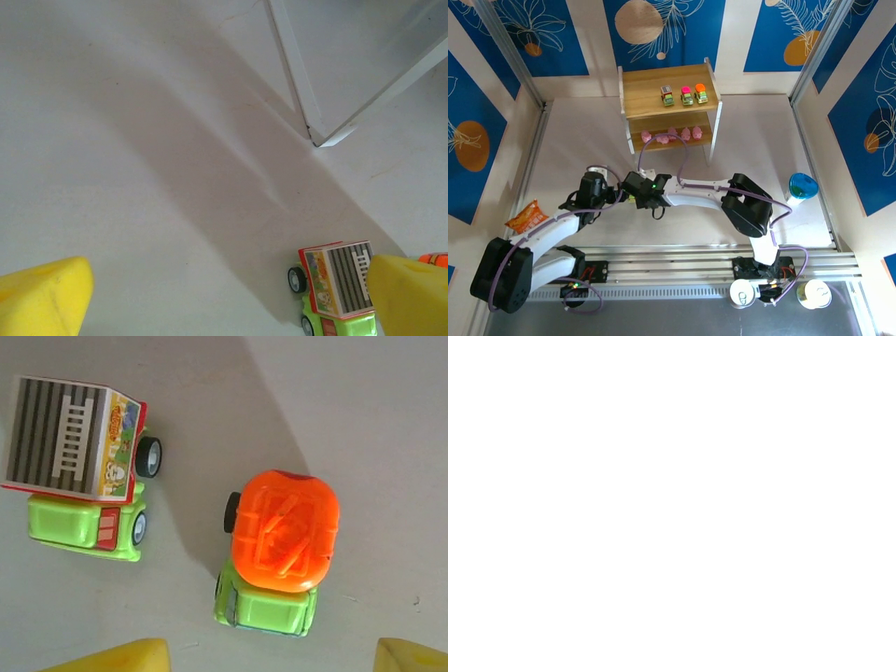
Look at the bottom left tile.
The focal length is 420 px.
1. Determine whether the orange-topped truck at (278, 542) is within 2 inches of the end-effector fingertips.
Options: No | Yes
Yes
